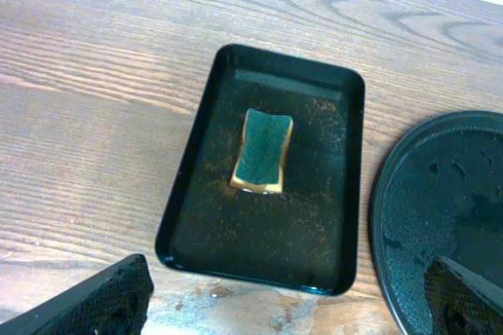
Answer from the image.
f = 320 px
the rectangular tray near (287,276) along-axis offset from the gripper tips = 16.5cm
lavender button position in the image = No lavender button visible
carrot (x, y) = Not in view
